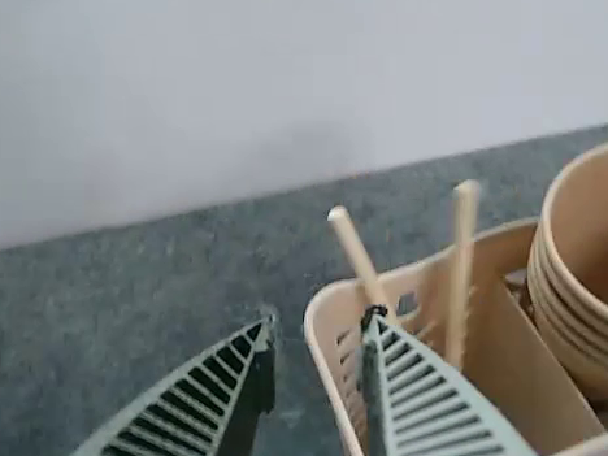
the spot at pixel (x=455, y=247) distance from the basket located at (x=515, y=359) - 4.8 cm
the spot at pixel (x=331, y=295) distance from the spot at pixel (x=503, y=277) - 6.3 cm
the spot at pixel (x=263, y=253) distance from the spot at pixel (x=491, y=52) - 20.3 cm
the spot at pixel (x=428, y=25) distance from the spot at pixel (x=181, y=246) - 22.5 cm
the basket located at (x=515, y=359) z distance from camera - 20.8 cm
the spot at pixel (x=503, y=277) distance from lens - 20.8 cm
